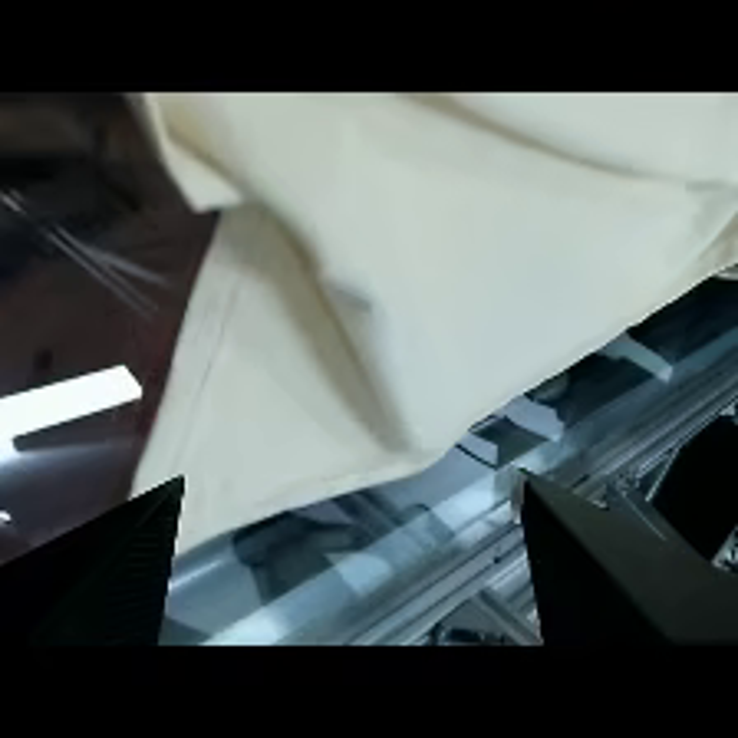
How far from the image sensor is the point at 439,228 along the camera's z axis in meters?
0.292

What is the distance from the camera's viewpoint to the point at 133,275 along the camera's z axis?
0.694 feet

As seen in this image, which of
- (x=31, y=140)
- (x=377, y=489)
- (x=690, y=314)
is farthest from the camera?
(x=690, y=314)

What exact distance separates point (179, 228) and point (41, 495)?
0.292 feet

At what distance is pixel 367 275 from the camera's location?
27.4 cm

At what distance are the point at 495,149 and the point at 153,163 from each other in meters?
0.145

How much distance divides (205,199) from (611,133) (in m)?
0.205

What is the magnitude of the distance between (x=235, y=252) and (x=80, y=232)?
0.162ft

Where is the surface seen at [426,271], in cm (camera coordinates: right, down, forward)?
(3.1, -4.2, 30.0)

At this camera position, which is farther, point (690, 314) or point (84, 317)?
point (690, 314)

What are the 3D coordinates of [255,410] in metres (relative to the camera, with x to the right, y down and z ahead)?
(-0.031, 0.010, 0.278)

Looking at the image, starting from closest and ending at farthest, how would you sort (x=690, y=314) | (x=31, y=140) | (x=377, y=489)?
(x=31, y=140) → (x=377, y=489) → (x=690, y=314)

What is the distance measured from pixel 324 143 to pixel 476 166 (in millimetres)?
80

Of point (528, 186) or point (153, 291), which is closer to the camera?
point (153, 291)

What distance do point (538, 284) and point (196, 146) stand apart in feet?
0.680

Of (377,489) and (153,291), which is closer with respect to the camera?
(153,291)

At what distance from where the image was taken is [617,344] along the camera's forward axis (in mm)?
531

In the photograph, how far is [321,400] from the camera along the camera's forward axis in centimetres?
30.3

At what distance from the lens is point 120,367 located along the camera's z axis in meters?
0.226

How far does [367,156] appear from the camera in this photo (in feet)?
0.806

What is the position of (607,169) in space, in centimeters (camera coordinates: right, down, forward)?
(11.9, -9.5, 35.5)

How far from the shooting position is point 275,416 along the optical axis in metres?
0.288

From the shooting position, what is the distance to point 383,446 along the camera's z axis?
13.90 inches
